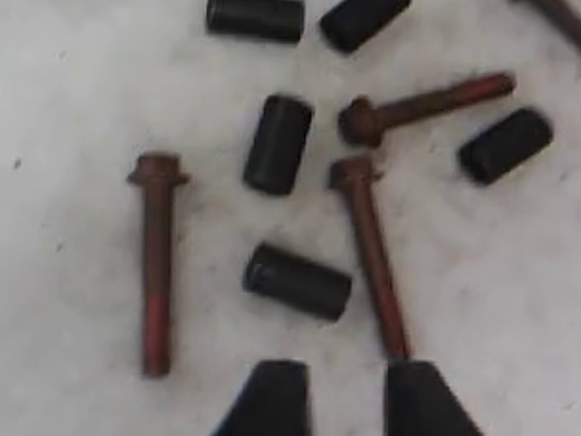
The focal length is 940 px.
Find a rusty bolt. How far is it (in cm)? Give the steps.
Location: (159, 174)
Endpoints: (158, 153), (158, 377)
Size in the image = 377 - 153 = 224 px
Real size ≈ 7.2 cm
Depth = focal length * real size / size in the image = 940 * 7.2 / 224 = 30.2 cm
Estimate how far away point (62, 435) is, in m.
0.30
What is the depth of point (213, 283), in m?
0.32
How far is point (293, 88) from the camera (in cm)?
34.9
